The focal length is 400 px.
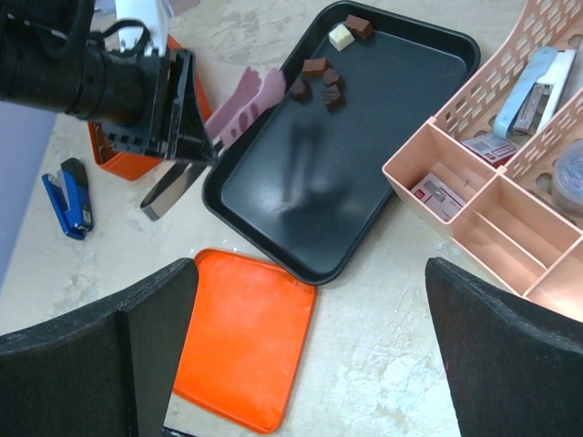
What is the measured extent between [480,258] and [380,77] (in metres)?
0.263

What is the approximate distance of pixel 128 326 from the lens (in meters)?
0.097

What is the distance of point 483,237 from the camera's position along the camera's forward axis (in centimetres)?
38.4

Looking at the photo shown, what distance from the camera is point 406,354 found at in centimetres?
39.8

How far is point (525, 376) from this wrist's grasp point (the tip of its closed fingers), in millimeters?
84

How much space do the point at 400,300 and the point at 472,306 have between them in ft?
1.073

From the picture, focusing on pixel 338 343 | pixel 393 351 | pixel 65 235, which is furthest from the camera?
pixel 65 235

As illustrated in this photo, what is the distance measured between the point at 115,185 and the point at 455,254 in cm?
54.5

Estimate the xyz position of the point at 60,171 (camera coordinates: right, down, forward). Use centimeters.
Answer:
(-40.2, -8.1, 71.0)

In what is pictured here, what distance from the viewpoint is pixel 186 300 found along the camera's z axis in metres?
0.139

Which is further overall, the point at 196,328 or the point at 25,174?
the point at 25,174

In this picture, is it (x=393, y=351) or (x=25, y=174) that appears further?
(x=25, y=174)

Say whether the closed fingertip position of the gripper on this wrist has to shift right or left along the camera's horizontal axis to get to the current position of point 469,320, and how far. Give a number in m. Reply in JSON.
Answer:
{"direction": "right", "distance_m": 0.042}

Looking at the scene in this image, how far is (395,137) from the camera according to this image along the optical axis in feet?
1.548

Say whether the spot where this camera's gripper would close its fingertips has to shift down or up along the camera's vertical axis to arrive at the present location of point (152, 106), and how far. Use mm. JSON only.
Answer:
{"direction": "up", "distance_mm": 113}

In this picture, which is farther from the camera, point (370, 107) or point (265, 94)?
point (370, 107)

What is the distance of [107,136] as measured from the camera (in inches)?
14.85

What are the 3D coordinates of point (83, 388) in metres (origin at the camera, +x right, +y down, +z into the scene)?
(-0.041, 0.033, 0.079)

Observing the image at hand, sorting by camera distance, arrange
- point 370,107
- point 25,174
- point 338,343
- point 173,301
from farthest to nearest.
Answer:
point 25,174, point 370,107, point 338,343, point 173,301

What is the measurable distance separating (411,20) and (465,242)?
0.284 m

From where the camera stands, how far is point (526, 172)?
386 mm

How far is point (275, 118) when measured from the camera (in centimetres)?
56.3

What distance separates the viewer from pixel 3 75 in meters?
0.262

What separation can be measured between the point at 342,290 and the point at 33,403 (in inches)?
15.73

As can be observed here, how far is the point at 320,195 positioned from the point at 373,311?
0.517 ft

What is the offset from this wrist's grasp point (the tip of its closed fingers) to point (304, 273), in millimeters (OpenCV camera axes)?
(9, 47, 314)

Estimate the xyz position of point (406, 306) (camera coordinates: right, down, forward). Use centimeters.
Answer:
(12.3, 9.3, 41.2)
